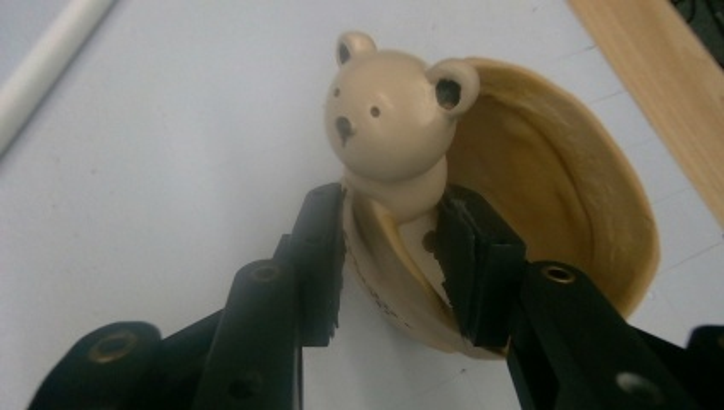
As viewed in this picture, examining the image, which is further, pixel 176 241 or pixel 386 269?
pixel 176 241

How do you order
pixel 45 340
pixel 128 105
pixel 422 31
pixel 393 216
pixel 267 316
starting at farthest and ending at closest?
1. pixel 422 31
2. pixel 128 105
3. pixel 45 340
4. pixel 393 216
5. pixel 267 316

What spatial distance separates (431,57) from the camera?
7.50 inches

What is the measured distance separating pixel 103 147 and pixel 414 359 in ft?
0.523

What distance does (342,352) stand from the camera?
0.147 metres

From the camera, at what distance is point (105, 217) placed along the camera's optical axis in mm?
151

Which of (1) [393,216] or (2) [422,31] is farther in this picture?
(2) [422,31]

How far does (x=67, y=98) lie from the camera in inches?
6.44

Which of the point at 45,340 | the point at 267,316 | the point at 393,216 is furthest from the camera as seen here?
the point at 45,340

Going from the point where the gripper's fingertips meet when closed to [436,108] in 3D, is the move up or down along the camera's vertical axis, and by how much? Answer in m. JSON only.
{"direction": "up", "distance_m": 0.028}

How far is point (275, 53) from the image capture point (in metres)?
0.181

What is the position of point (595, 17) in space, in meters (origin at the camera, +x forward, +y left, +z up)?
(0.214, -0.137, 0.110)

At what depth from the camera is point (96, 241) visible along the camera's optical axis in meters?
0.148

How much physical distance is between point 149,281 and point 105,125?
7.3cm

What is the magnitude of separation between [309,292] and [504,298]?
40mm

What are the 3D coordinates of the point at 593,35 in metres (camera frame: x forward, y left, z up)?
(0.206, -0.131, 0.096)

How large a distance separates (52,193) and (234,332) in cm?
14.5

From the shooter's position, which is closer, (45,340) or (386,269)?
(386,269)

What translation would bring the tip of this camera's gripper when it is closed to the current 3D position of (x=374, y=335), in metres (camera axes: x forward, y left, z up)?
(0.038, 0.003, -0.044)

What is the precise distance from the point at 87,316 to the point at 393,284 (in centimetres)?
12.3

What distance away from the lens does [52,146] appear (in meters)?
0.157

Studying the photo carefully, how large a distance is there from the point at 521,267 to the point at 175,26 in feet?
0.622

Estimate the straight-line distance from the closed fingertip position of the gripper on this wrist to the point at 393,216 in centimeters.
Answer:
2.2

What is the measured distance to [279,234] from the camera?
0.157 m

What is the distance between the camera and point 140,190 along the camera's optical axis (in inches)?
6.14

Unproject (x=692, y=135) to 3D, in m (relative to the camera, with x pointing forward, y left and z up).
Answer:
(0.211, -0.190, 0.040)

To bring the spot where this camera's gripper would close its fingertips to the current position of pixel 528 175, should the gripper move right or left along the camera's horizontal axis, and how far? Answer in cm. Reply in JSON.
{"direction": "right", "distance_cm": 4.9}
